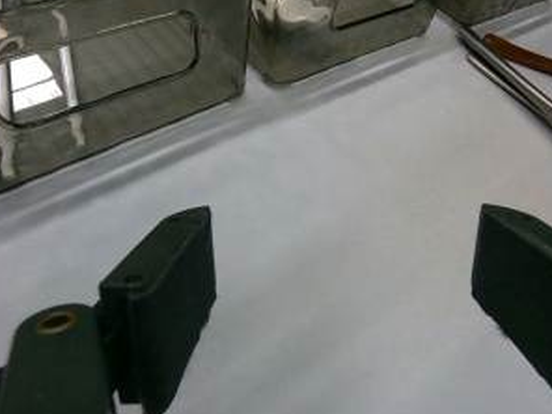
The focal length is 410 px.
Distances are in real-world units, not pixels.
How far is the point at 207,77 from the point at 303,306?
0.12 meters

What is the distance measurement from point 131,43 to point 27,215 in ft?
0.38

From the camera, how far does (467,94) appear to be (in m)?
0.27

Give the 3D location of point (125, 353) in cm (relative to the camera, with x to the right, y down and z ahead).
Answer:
(-2.5, 2.4, 7.0)

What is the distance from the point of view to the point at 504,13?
332 millimetres

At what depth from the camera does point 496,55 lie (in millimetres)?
283

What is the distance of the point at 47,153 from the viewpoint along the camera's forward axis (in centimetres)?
18.2

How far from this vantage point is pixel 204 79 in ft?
0.68

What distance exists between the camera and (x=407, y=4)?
26.3 cm

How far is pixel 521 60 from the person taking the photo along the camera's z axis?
0.975ft

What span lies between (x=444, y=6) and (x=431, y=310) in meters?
0.26

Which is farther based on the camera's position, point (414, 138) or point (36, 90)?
point (414, 138)

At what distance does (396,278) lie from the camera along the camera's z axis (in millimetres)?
184

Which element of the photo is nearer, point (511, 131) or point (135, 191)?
point (135, 191)

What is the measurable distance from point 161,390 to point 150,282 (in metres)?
0.02

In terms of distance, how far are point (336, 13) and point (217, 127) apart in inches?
3.62

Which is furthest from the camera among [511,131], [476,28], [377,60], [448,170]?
[476,28]

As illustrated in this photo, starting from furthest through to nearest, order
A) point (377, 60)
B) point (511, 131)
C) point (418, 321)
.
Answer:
1. point (377, 60)
2. point (511, 131)
3. point (418, 321)

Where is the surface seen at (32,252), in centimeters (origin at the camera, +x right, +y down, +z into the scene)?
(-9.7, 1.8, 17.2)

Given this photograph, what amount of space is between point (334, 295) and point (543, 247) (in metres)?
0.11

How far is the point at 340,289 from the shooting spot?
0.18m

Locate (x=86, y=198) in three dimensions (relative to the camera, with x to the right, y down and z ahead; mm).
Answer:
(-84, -4, 188)

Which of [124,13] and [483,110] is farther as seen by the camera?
[483,110]
